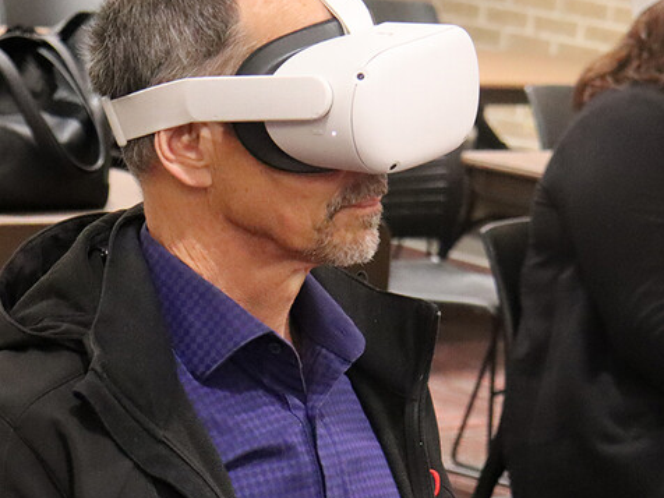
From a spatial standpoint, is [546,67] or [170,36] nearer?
[170,36]

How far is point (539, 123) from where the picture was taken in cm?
417

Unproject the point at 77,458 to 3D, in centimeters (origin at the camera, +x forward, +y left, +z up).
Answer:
(129, 19, -15)

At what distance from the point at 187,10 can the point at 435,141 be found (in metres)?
0.23

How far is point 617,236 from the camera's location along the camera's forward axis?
252 cm

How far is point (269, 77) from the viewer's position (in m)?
1.36

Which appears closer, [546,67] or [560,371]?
[560,371]

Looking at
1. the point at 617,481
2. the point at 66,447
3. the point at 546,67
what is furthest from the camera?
the point at 546,67

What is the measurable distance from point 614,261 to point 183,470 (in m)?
1.32

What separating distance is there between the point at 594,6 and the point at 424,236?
301 cm

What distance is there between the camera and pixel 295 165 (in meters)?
1.40

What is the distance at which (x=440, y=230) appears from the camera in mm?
4407

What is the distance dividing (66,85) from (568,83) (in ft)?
9.69

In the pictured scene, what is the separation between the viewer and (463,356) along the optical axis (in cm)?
538

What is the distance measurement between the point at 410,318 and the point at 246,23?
0.32 metres

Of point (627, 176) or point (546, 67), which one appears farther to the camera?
point (546, 67)

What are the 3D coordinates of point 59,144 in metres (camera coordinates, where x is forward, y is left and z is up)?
(2.40, 0.37, 0.14)

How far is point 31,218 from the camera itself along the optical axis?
2432mm

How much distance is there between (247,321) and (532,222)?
1.33 metres

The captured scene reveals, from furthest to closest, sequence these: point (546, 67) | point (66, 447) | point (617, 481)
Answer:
point (546, 67)
point (617, 481)
point (66, 447)

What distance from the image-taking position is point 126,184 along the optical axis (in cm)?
285

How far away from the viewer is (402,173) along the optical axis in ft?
13.7

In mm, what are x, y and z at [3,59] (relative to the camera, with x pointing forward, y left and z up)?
(2375, 440, 255)
